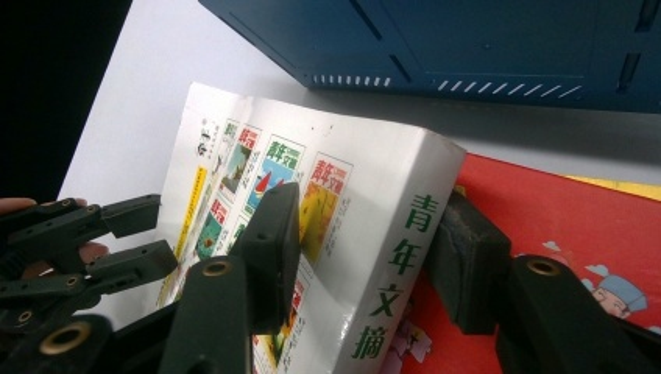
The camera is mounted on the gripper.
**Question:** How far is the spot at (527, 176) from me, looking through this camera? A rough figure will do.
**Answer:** 10 cm

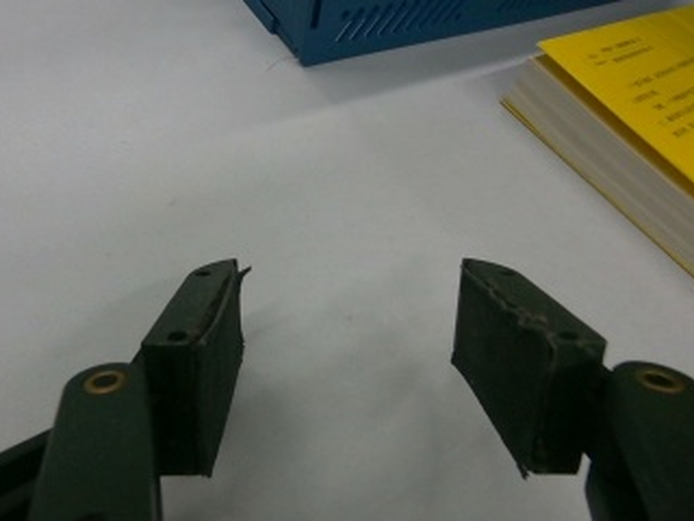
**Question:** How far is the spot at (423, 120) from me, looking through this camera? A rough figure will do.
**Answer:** 17 cm

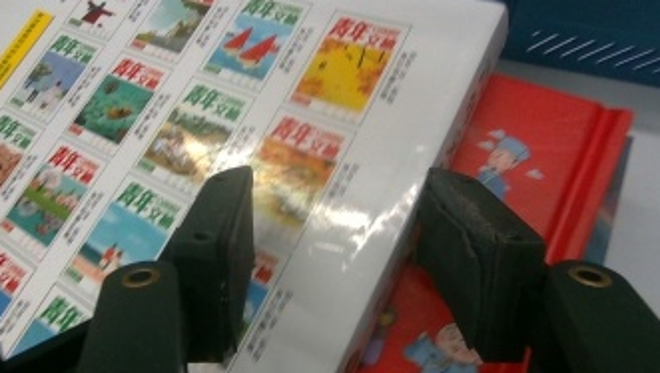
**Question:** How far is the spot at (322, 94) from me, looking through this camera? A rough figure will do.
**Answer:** 12 cm

